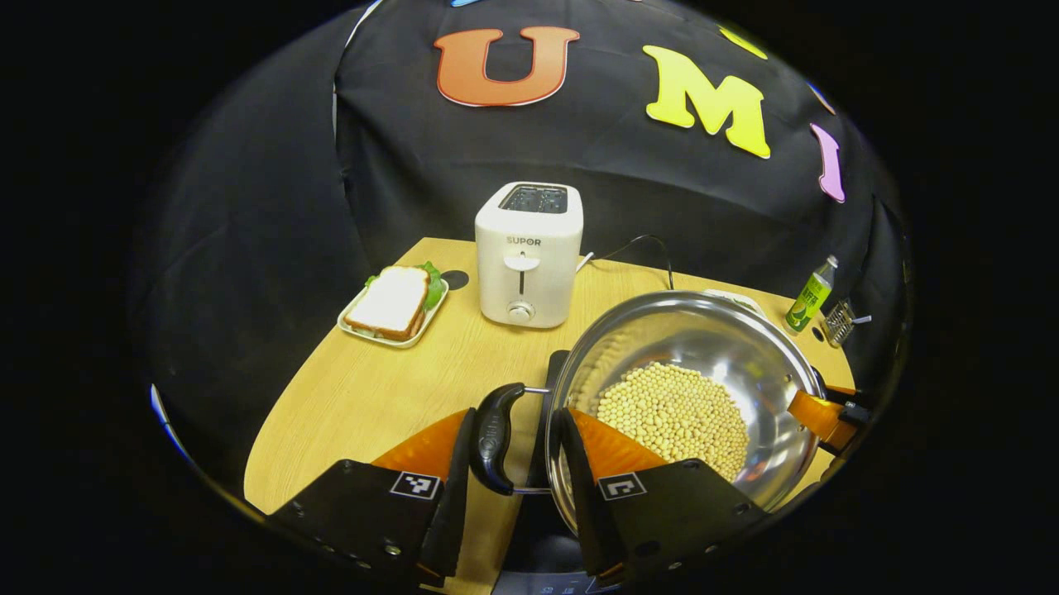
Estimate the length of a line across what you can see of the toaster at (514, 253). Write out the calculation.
True size ≈ 11.1 cm
Endpoints: (476, 250), (578, 259)
Size in the image = √((578 - 476)² + (259 - 250)²) = 102 px
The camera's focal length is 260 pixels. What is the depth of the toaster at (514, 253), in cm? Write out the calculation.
Depth = focal length × true size / size in the image = 260 × 11.1 / 102 = 28.3 cm
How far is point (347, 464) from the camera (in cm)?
6.0
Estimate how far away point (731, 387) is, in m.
0.196
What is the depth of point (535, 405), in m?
0.252
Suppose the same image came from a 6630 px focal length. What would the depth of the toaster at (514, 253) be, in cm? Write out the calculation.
Depth = focal length × true size / size in the image = 6630 × 11.1 / 102 = 721.5 cm
